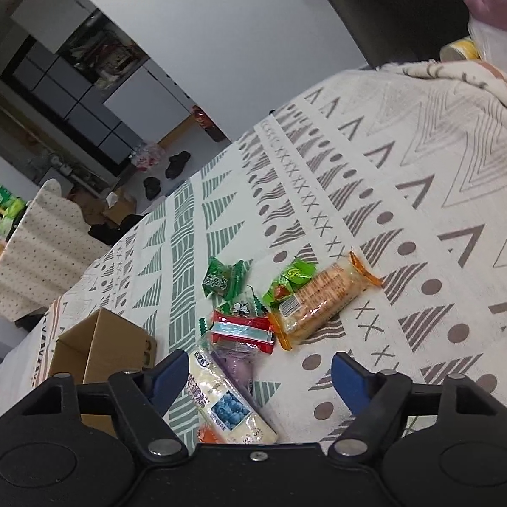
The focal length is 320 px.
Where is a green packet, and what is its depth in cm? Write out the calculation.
Location: (224, 280)
Edges: (205, 274), (244, 282)
Apparent size = sqrt((244 - 205)**2 + (282 - 274)**2) = 40 px
Physical size ~ 4.7 cm
Distance from the camera = focal length * physical size / apparent size = 320 * 4.7 / 40 = 37.6 cm
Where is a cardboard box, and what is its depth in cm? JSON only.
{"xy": [102, 345], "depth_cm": 33.8}
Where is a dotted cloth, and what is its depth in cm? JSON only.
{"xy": [50, 250], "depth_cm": 91.3}
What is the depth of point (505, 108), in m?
0.207
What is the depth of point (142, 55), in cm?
217.6
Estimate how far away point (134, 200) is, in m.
2.240
